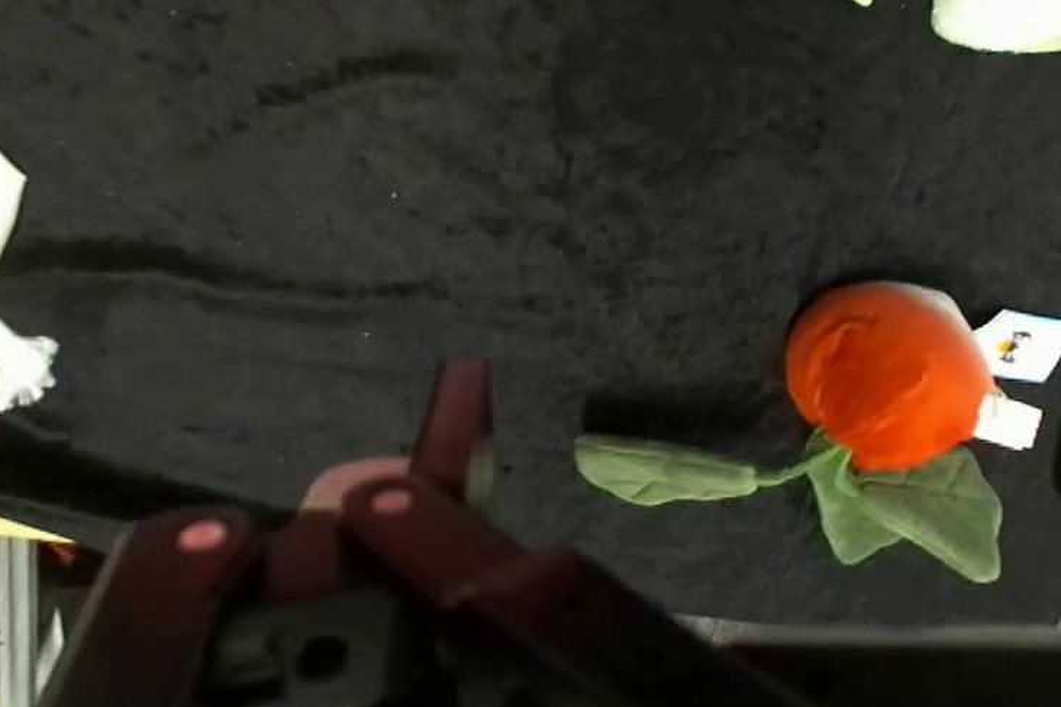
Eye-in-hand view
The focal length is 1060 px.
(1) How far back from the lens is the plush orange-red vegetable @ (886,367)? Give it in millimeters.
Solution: 450 mm
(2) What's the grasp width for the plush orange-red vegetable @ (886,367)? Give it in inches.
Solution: 3.1 in
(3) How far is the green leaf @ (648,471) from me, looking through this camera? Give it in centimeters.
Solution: 48.8 cm
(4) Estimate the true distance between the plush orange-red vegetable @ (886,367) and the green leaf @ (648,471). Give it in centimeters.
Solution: 11.7 cm
